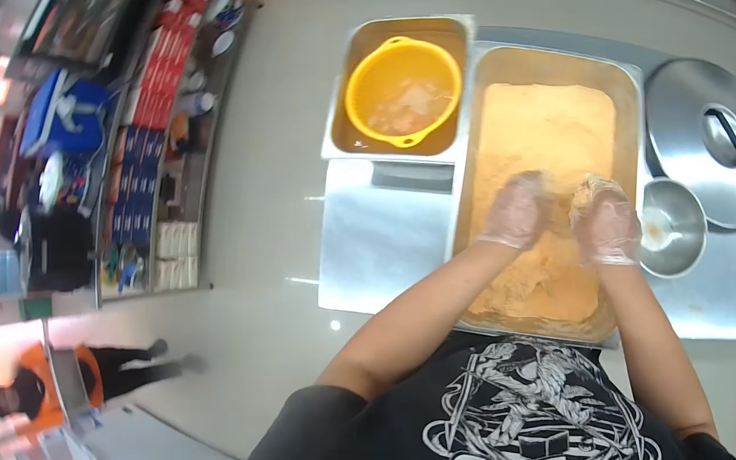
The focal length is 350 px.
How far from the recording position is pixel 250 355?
2016 mm

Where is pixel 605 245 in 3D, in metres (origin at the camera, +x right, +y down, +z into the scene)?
(0.299, 0.014, 0.373)

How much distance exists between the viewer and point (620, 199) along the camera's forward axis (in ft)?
1.217

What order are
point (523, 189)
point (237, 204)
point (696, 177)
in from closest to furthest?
point (523, 189) < point (696, 177) < point (237, 204)

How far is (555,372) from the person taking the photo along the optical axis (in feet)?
1.033

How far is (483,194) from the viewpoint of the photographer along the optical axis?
66.7 centimetres

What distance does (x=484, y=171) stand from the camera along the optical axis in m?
0.668

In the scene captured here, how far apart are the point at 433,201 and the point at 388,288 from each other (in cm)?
20.8

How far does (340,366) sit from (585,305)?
498 millimetres

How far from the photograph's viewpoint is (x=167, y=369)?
7.154ft

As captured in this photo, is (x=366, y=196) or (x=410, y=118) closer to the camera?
(x=410, y=118)

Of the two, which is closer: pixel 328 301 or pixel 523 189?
pixel 523 189

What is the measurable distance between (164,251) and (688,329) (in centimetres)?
217.9

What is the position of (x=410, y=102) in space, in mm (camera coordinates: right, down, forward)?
(75, -255, 666)

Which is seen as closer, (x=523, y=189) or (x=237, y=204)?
(x=523, y=189)

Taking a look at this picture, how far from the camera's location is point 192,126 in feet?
6.446

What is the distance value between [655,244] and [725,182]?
0.828 ft

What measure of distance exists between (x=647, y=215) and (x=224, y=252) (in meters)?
2.044

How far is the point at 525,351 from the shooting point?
391 mm

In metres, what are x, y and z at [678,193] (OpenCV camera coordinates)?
(0.615, -0.096, 0.503)

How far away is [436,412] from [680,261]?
60.8 centimetres

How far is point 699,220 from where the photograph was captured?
469mm

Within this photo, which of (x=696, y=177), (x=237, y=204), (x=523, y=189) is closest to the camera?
(x=523, y=189)
